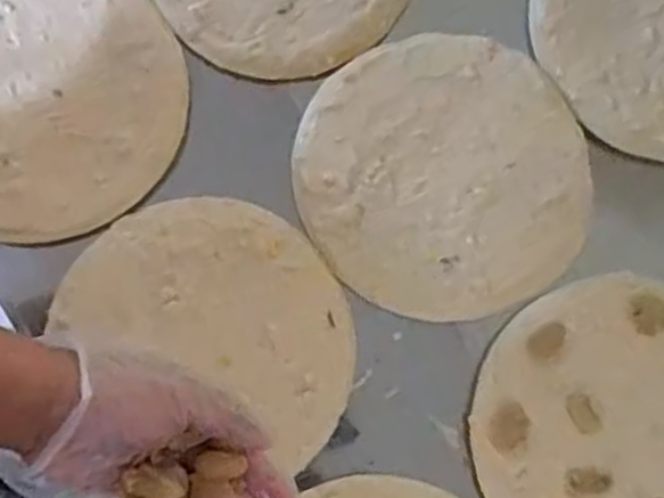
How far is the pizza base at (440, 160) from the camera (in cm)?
57.4
